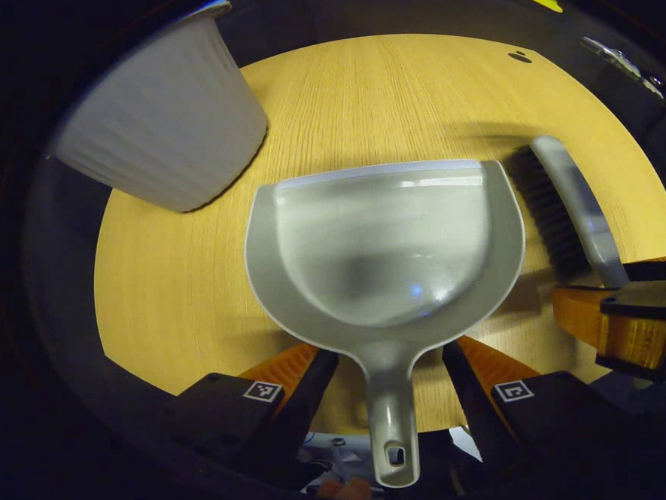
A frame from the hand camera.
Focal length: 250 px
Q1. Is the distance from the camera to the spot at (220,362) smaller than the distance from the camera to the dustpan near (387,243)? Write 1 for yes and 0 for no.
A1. 0

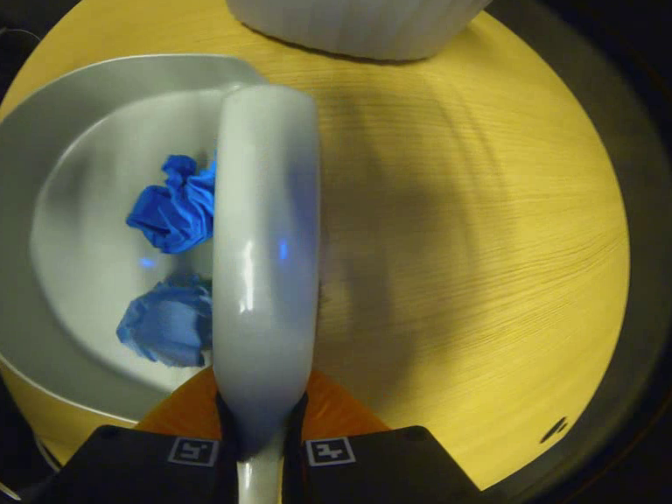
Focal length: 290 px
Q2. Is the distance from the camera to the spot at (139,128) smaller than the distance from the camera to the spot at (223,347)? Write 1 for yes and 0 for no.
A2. 0

